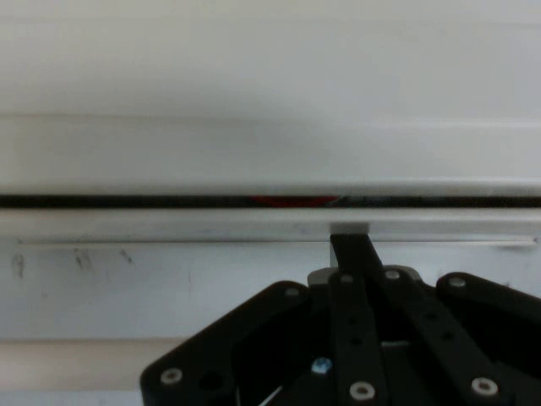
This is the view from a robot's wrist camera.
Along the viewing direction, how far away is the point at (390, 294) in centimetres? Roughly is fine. 13 centimeters
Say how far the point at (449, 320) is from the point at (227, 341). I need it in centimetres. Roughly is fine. 5 centimeters
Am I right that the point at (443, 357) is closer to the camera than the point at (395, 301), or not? Yep
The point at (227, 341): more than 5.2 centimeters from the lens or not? Yep
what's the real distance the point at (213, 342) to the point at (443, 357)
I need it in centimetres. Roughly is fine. 5 centimeters
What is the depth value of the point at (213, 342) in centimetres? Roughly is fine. 12 centimeters
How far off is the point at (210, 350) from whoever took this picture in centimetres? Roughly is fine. 12 centimeters
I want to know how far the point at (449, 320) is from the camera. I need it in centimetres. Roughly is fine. 12 centimeters
